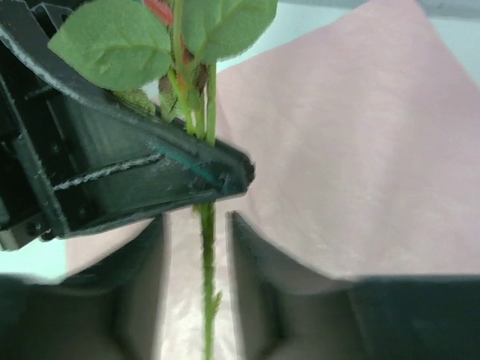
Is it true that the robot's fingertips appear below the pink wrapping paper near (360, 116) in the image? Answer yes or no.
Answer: yes
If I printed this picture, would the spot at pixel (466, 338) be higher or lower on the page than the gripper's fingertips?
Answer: lower
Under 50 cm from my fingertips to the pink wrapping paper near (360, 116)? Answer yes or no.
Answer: yes
